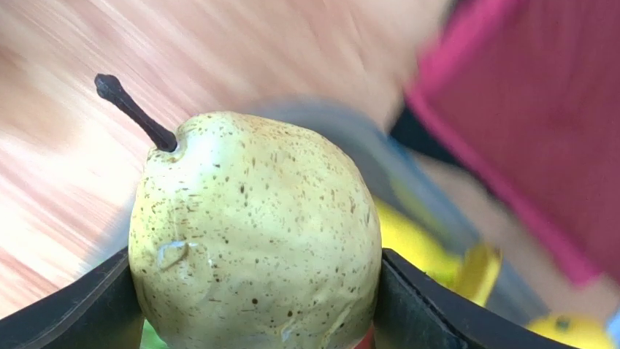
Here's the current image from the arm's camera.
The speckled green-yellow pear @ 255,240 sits 11.5 cm from the camera.
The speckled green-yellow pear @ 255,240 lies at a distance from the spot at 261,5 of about 27.7 cm.
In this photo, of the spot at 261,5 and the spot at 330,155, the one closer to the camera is the spot at 330,155.
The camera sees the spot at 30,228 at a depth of 35.7 cm.
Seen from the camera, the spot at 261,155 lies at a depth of 12.4 cm.
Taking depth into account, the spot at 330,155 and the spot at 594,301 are 37.0 cm apart.
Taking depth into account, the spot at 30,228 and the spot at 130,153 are 10.5 cm apart.
